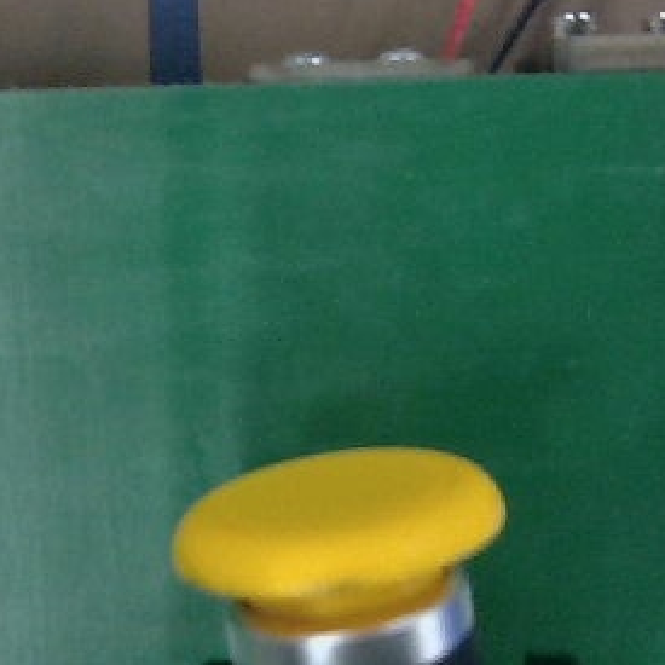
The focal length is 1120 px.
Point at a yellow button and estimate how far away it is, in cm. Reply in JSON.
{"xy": [344, 538], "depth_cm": 13.6}
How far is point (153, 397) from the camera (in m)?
0.172
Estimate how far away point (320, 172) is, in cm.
17.0
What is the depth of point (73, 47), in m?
0.234
